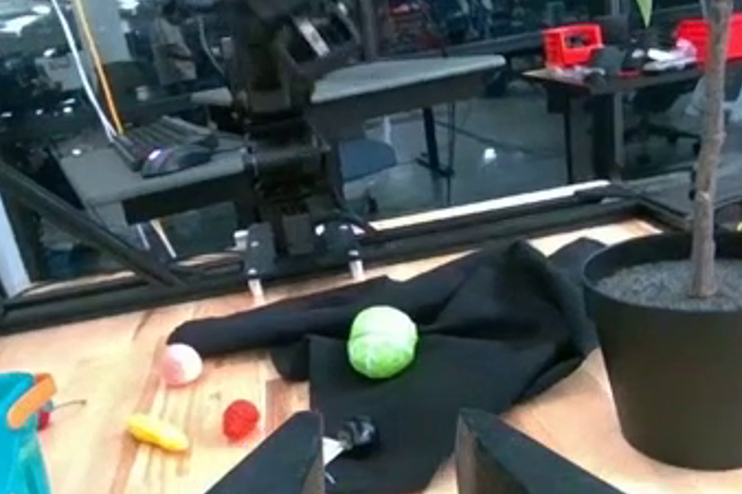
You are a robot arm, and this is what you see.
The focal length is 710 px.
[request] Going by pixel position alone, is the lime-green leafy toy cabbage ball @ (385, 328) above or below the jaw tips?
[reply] above
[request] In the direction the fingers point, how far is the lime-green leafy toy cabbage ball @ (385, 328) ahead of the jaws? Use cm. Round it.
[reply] 38 cm
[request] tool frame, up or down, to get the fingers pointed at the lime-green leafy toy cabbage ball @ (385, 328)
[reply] down
